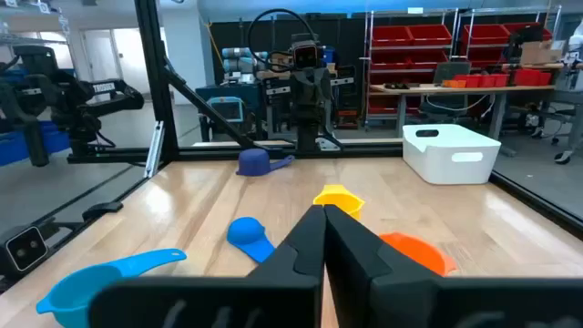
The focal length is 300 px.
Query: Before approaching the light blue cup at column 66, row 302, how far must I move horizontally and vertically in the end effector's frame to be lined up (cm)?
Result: 23.1 centimeters to the left, 16.7 centimeters down
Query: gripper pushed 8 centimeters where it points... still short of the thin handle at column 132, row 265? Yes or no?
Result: yes
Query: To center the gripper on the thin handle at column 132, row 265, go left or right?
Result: left
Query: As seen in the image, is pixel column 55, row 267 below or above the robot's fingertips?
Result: below
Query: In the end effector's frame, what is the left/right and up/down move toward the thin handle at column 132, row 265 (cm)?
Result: 18.7 centimeters to the left, 15.9 centimeters down
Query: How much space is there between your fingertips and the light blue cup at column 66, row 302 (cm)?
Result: 31.0 centimeters
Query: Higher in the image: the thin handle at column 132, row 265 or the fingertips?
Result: the fingertips
